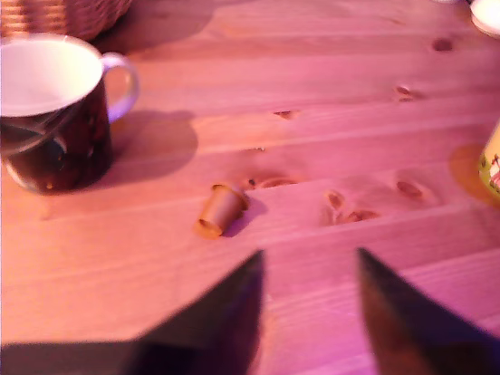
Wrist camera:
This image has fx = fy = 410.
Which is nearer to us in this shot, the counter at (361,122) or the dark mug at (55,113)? the dark mug
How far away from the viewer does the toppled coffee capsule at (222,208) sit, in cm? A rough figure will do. 28 centimetres
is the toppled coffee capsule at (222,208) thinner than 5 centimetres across yes
